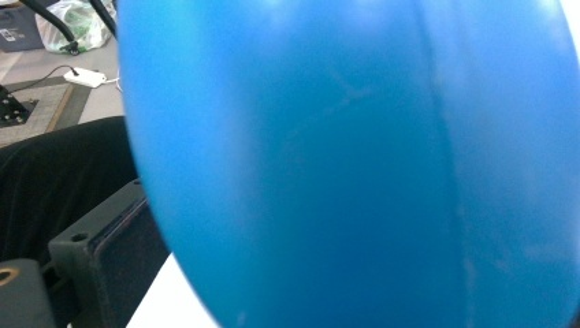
Pixel 86,163 lies at roughly 0.38 m from the camera.
Pixel 36,21 appears at a camera distance of 1.69 m.
The camera sees pixel 21,45 at a depth of 1.79 m.
Weighing pixel 70,62 against pixel 386,172 for camera distance, the nearer is pixel 386,172.
From the viewpoint of this photo, pixel 38,99 is 1.44 m away.
